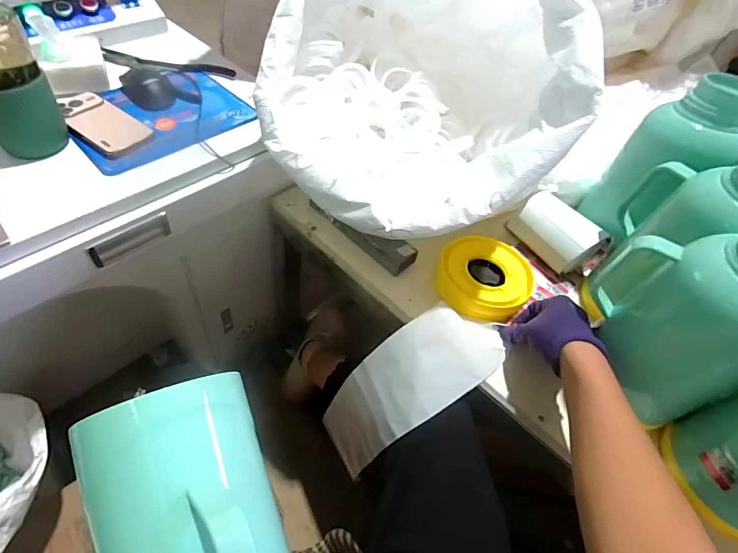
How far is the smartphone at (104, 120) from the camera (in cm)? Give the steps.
Opposite edges: (59, 99), (136, 147)
True span parallel to the image plane ≈ 13.4 cm
Apparent span = √((136 - 59)² + (147 - 99)²) = 91 px
Focal length ≈ 410 px
Distance from the camera = focal length · true span / apparent span = 410 · 13.4 / 91 = 60.4 cm
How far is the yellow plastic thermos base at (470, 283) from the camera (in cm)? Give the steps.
Opposite edges: (434, 279), (534, 279)
True span parallel to the image plane ≈ 14.7 cm
Apparent span = 534 - 434 = 100 px
Distance from the camera = focal length · true span / apparent span = 410 · 14.7 / 100 = 60.3 cm
